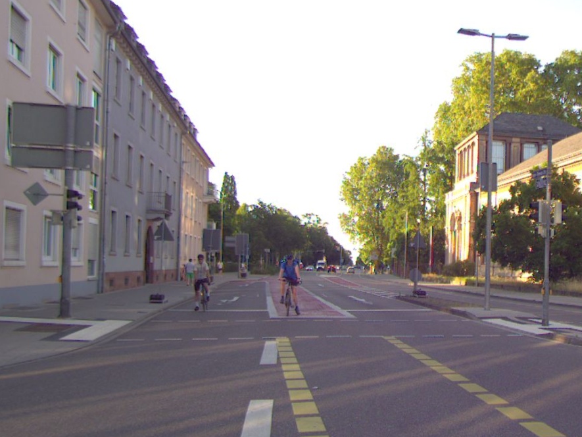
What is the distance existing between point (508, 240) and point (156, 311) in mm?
28770

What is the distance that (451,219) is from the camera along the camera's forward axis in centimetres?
7674

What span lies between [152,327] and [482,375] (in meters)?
8.38

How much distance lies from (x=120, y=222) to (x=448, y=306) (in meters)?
19.5

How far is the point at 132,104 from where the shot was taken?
36.6m

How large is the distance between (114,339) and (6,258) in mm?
8425

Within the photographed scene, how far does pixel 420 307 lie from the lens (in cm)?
2012

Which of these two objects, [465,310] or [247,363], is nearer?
[247,363]

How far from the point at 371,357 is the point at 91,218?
70.6ft

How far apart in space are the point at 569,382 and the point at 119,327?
9931 millimetres

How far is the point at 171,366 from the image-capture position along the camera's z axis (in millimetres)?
9291

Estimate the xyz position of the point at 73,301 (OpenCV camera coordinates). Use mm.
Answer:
(-6336, 2427, 20834)

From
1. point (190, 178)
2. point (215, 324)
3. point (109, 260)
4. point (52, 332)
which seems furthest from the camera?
point (190, 178)

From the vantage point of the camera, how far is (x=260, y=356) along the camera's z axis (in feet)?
33.1

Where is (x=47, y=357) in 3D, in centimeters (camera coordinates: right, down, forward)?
(-359, 203, 1051)

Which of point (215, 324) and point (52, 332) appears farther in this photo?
point (215, 324)

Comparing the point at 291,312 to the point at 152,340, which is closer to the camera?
the point at 152,340

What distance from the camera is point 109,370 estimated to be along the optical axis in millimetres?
9084

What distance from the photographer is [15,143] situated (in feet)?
57.9

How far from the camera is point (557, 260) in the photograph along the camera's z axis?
3872 cm

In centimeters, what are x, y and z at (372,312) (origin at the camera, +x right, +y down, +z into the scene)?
(230, 255, 1798)

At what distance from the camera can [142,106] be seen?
128ft

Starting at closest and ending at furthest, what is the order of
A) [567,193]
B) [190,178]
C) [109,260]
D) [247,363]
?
[247,363] → [109,260] → [567,193] → [190,178]
